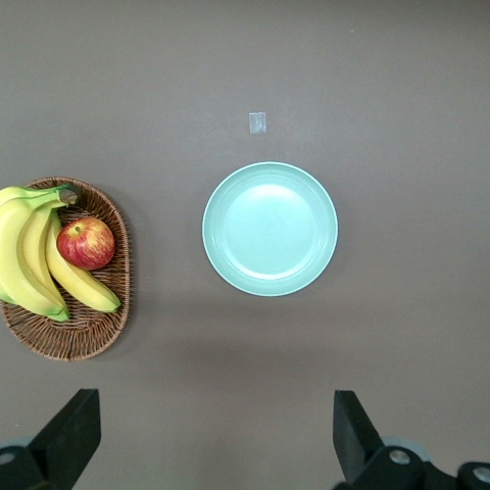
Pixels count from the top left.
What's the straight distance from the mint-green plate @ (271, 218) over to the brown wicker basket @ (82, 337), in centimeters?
roughly 35.2 centimeters
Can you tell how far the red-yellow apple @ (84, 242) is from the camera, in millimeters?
roughly 550 millimeters
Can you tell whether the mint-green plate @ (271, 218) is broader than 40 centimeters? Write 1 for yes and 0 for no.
0
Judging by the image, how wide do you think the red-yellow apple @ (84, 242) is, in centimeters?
roughly 7.2 centimeters
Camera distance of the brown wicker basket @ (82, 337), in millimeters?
roughly 626 millimeters
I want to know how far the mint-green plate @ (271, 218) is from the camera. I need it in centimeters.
roughly 59.8 centimeters
